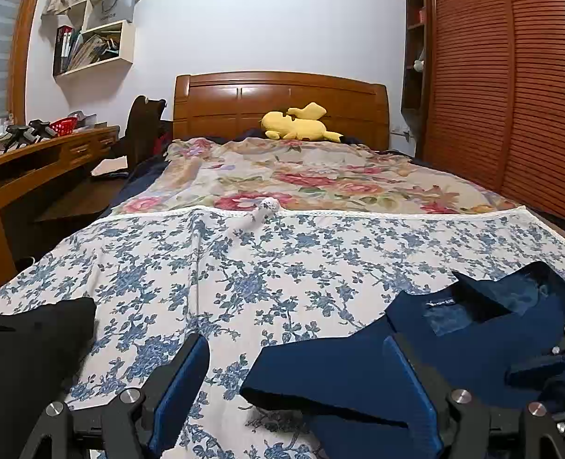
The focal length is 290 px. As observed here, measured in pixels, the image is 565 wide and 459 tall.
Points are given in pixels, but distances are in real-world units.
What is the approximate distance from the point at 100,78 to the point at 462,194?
2.131m

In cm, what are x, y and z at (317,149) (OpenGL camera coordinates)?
(17.6, 42.2, -145.8)

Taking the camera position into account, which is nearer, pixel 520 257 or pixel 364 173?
pixel 520 257

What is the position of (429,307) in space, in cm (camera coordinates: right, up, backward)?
(18.3, -9.3, -31.5)

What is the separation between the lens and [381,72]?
1.744 m

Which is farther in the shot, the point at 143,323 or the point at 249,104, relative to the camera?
the point at 249,104

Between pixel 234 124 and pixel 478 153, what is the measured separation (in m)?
1.346

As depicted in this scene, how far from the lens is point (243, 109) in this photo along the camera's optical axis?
1635 millimetres

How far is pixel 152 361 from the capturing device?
0.770ft

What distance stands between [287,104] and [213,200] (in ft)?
4.005

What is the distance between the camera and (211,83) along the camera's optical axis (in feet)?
5.207

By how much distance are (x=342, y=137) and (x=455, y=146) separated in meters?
0.642

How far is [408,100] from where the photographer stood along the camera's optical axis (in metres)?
1.747

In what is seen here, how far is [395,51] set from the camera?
5.537ft

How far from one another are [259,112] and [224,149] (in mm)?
454

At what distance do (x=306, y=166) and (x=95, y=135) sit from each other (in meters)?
1.180

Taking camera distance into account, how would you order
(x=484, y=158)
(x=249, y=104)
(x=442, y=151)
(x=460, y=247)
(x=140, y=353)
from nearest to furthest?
(x=140, y=353)
(x=460, y=247)
(x=484, y=158)
(x=442, y=151)
(x=249, y=104)

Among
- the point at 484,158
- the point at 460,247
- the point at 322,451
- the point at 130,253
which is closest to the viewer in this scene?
the point at 322,451

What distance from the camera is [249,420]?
184 millimetres

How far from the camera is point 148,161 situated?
110.8 cm

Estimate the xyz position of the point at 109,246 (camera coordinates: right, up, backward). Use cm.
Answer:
(-31.1, -2.0, -45.2)

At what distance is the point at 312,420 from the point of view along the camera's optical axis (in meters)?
0.170

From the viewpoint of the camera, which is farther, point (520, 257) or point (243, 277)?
point (520, 257)
